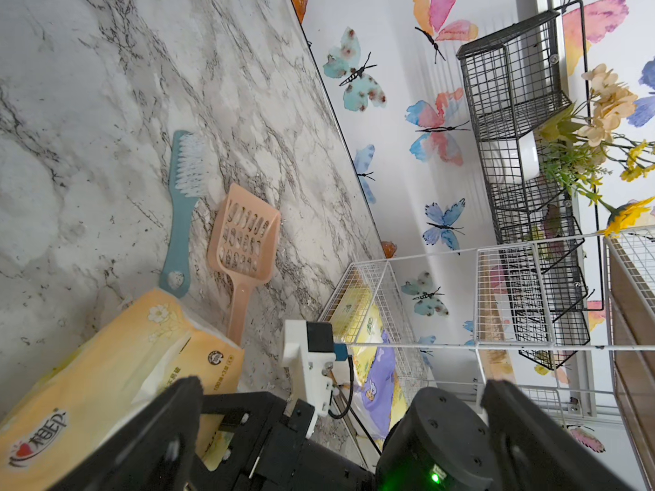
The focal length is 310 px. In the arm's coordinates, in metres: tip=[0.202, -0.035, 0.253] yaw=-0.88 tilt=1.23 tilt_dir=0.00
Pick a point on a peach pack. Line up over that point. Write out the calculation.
Peach pack: at (104, 382)
Going straight down, the gripper lands at: (17, 365)
Gap right in the image ≈ 0.021 m
Gap up in the image ≈ -0.009 m
Image right, in the arm's axes = (cos(yaw), sin(yaw)) = (cos(-0.88), sin(-0.88)) = (0.637, -0.771)
Image up, in the arm's axes = (-sin(yaw), cos(yaw)) = (0.771, 0.637)
Move = gap right * image right + gap up * image up = 0.021 * (0.637, -0.771) + (-0.009) * (0.771, 0.637) = (0.006, -0.022) m
New position = tip + move = (0.202, -0.035) + (0.006, -0.022) = (0.208, -0.057) m
Length of the move = sqrt(0.006^2 + (-0.022)^2) = 0.023 m
Lined up before moving (within 0.02 m)? 0.023 >= 0.02, so no
